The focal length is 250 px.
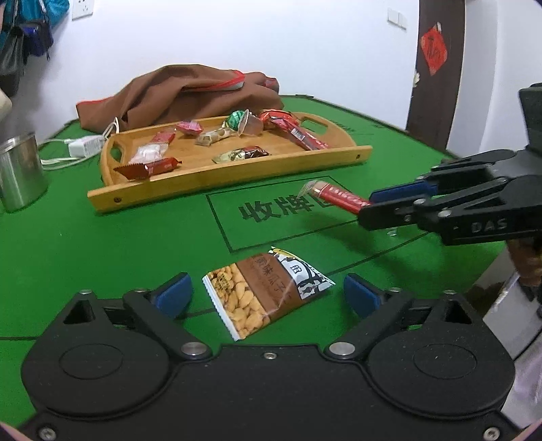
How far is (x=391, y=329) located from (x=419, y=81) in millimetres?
1992

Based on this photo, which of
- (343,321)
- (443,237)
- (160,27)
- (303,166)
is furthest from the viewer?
(160,27)

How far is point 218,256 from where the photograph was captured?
0.189 metres

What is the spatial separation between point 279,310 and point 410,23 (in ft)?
5.482

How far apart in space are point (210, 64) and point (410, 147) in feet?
2.481

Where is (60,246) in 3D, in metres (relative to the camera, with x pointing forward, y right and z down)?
(0.178, -0.201, 0.031)

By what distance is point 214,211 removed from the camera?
9.48 inches

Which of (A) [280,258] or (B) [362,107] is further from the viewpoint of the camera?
(B) [362,107]

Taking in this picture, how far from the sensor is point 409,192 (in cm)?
18.1

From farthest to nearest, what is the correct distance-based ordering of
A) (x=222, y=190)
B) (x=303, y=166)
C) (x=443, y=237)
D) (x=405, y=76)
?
1. (x=405, y=76)
2. (x=303, y=166)
3. (x=222, y=190)
4. (x=443, y=237)

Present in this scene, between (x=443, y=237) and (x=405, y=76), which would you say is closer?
(x=443, y=237)

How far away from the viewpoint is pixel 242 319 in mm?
137

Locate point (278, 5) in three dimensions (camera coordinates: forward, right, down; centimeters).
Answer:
(77.0, 3.4, -84.6)

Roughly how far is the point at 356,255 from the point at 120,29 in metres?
1.005

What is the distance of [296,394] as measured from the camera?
1.75 inches

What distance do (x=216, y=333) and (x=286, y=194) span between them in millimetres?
176

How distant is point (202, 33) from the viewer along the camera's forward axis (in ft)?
2.425

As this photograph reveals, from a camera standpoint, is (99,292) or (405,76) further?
(405,76)

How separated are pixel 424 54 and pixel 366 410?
2.116 meters

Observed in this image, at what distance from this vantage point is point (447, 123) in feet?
5.930

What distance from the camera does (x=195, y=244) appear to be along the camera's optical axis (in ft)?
0.652

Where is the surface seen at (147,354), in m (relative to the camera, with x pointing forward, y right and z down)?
(0.053, -0.032, 0.036)

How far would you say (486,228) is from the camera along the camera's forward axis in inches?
3.82
